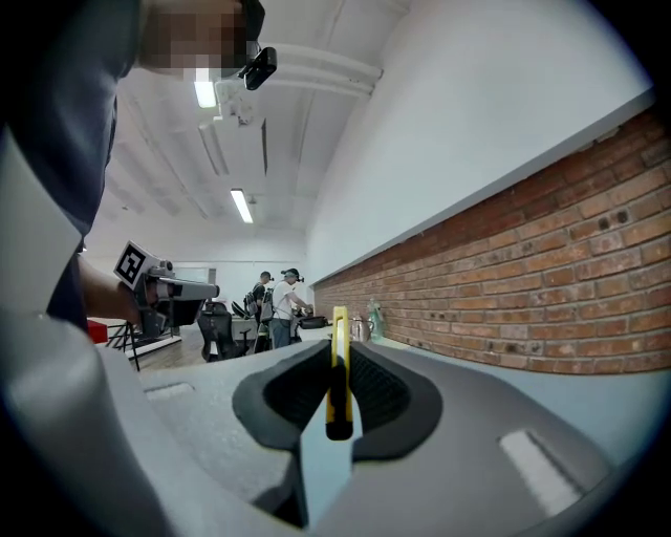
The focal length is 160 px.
Q: From this vantage point, how far off is pixel [366, 254]? Reply in plain English.
A: Estimated at 1.16 metres.
Q: is pixel [392, 189] more distant from the lens than pixel [218, 239]
Yes or no?
A: no
Q: For this image, determine the depth of pixel [291, 197]. Reply in plain English.
A: 2.82 metres or so.
Q: Pixel [290, 201] is it farther from camera than pixel [275, 336]? Yes or no?
A: yes
Q: What's the z-distance of pixel [283, 218] from the camera? Reply in plain English.
A: Estimated at 3.55 metres.
Q: how far apart pixel [290, 201] and pixel [283, 218]
Reply in plain English.
A: Roughly 0.70 metres in a straight line.
Q: Give the 3D distance separating pixel [218, 239] and pixel [392, 189]. Reply in plain English.
A: The distance is about 4.18 metres.
